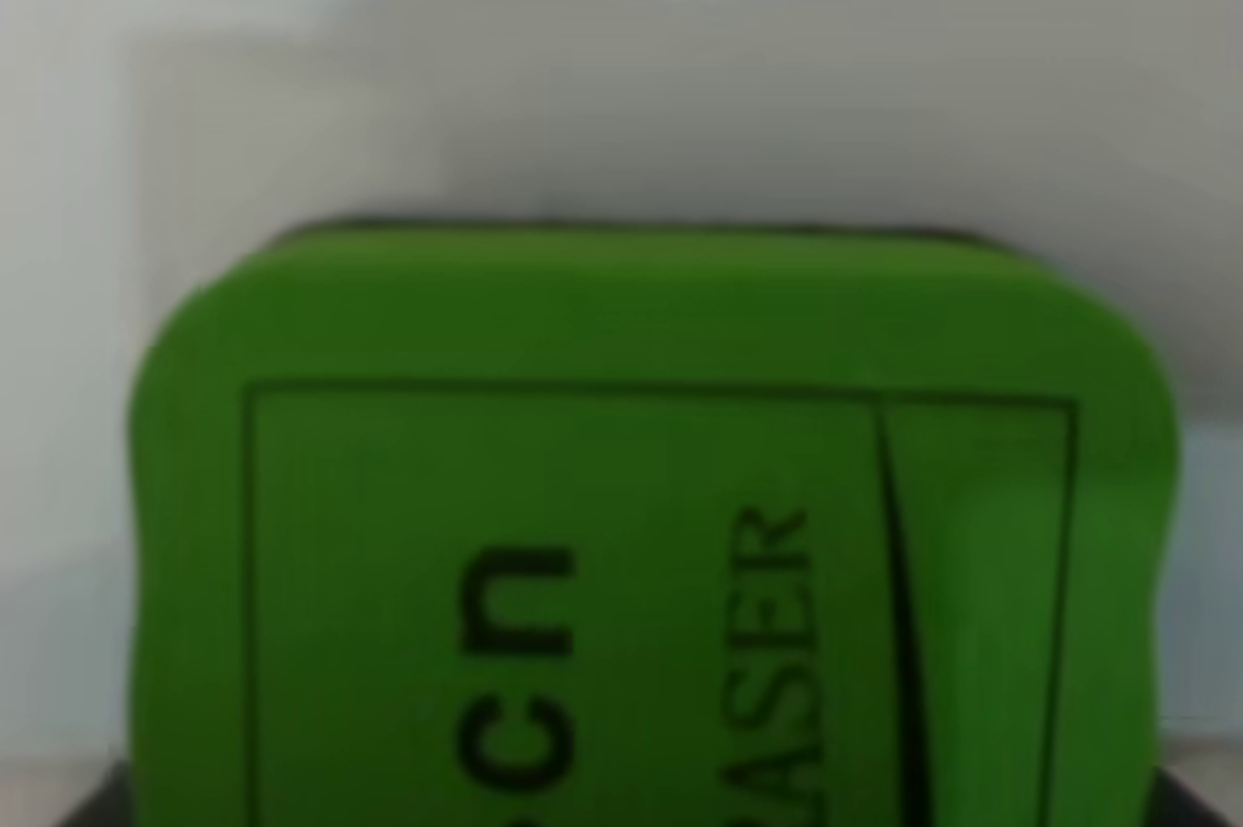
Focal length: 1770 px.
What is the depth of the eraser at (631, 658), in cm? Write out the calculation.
True size ~ 5.5 cm
Edge pixels: (132, 658), (1151, 658)
Size in pixels = 1151 - 132 = 1019 px
Distance = focal length * true size / size in pixels = 1770 * 5.5 / 1019 = 9.6 cm
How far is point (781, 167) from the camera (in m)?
0.122
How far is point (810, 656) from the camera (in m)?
0.096
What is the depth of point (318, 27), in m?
0.118
